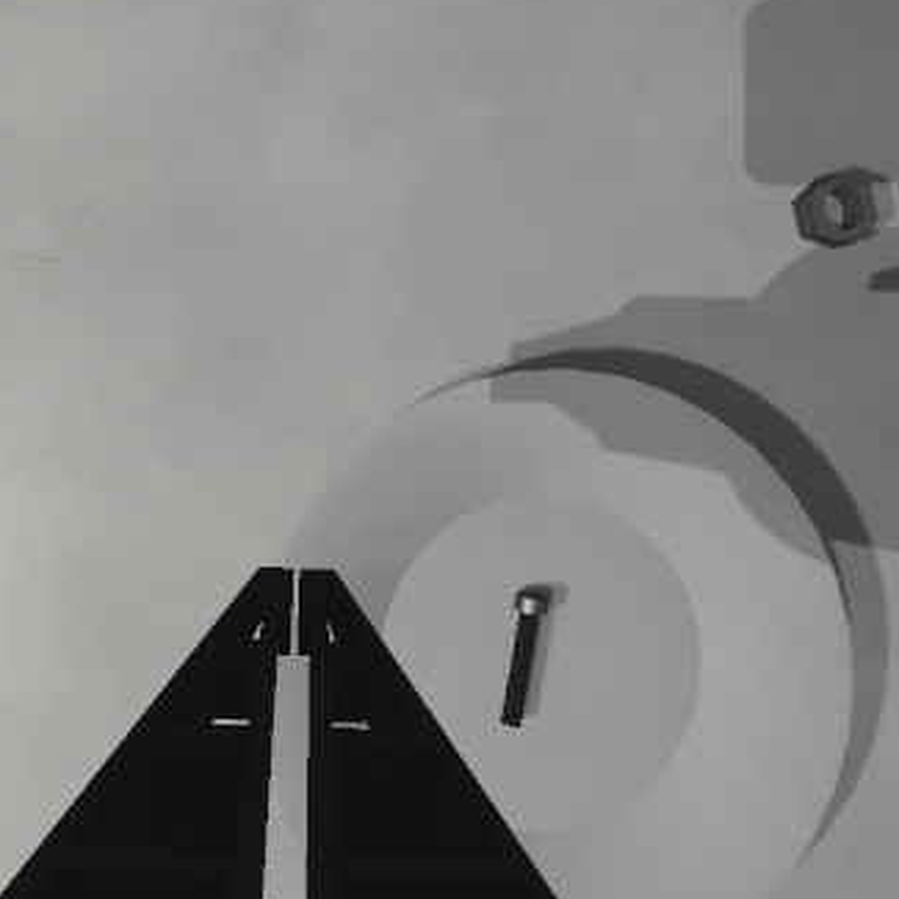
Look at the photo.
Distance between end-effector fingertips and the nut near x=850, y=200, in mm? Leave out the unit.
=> 241
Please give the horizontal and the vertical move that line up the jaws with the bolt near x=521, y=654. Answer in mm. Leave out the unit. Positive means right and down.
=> 59, 86
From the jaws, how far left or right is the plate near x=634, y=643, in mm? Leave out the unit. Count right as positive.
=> 94
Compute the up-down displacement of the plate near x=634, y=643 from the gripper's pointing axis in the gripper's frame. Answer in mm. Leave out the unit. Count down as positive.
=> 89
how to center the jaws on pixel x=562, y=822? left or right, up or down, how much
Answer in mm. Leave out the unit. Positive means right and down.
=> 72, 136
